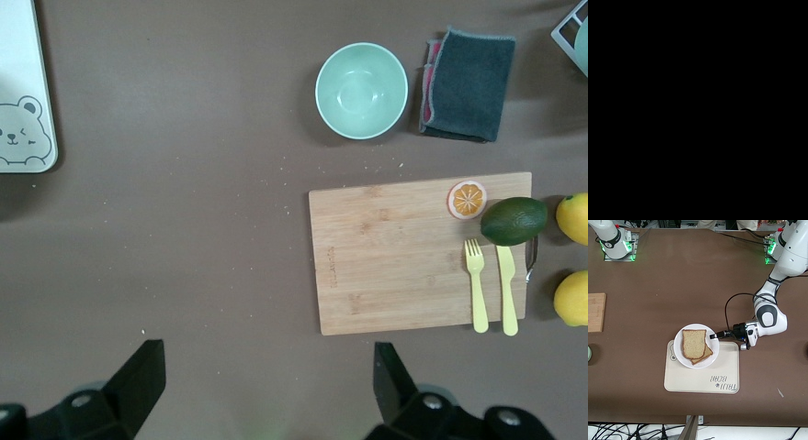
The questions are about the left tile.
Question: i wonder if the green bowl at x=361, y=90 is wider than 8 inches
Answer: No

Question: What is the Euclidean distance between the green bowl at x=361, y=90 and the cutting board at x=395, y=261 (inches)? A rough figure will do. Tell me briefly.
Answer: I get 10 inches.

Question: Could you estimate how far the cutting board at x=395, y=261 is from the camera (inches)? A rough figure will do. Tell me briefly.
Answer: Somewhere near 22 inches.

